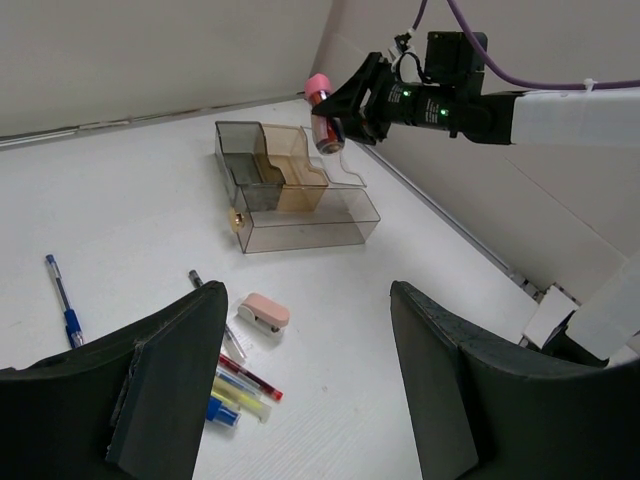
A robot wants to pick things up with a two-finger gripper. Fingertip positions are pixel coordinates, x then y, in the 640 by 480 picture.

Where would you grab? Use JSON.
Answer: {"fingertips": [[241, 297], [283, 339]]}

